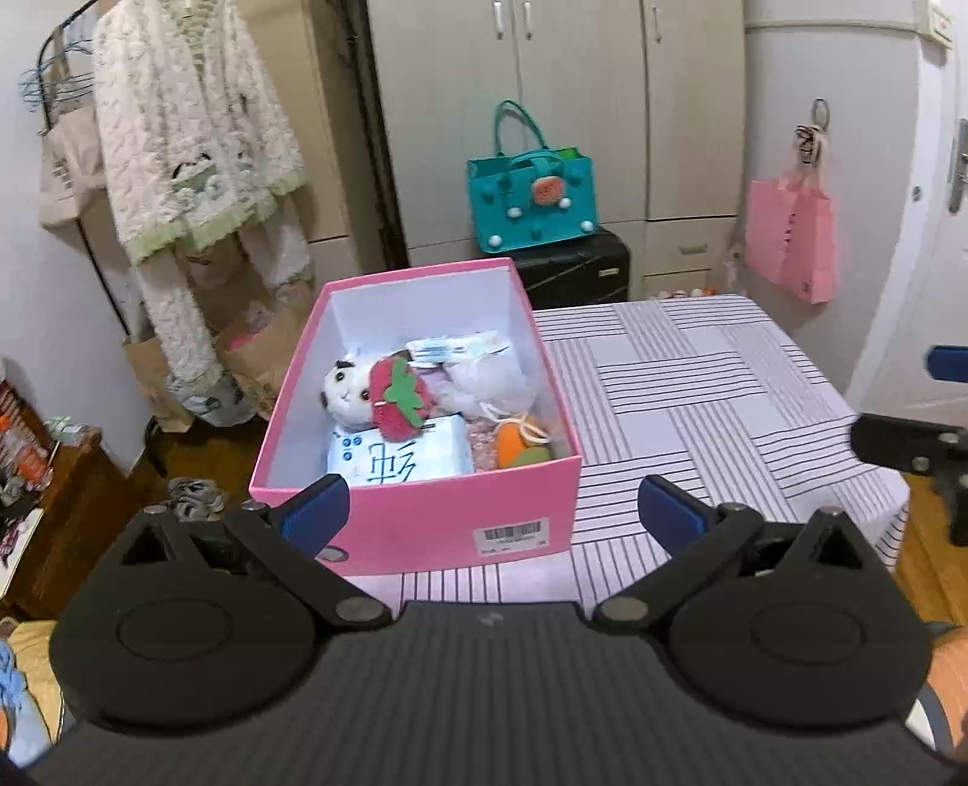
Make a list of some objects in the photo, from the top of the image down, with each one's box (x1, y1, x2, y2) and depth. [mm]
- white knit cardigan: [94, 0, 306, 263]; 686 mm
- beige wardrobe: [237, 0, 386, 285]; 876 mm
- beige wardrobe: [368, 0, 745, 298]; 987 mm
- teal felt handbag: [466, 100, 597, 254]; 948 mm
- pink tote bag: [745, 172, 838, 304]; 914 mm
- black suitcase: [508, 228, 630, 310]; 1049 mm
- pink box: [250, 258, 582, 576]; 269 mm
- brown paper bag: [215, 283, 313, 420]; 1040 mm
- white wipes package: [406, 331, 510, 368]; 428 mm
- brown paper bag: [125, 337, 194, 434]; 1064 mm
- red strawberry plush toy: [369, 356, 433, 442]; 352 mm
- white panda plush toy: [320, 359, 375, 432]; 385 mm
- white wipes package: [327, 415, 473, 487]; 364 mm
- orange plush toy: [495, 417, 551, 469]; 360 mm

